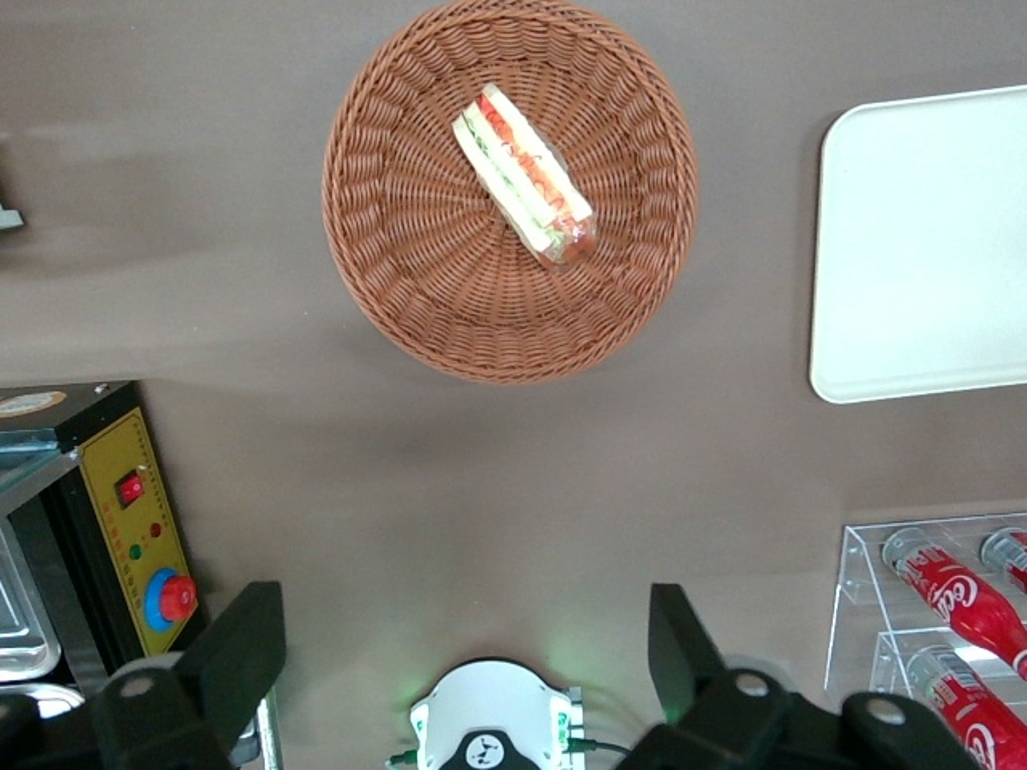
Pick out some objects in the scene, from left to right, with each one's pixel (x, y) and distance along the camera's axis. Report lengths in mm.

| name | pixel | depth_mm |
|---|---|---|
| round wicker basket | [416, 241] | 535 |
| wrapped sandwich | [535, 193] | 427 |
| clear acrylic rack | [878, 623] | 701 |
| white tray | [921, 278] | 565 |
| red soda bottle | [974, 610] | 551 |
| red soda bottle | [994, 735] | 521 |

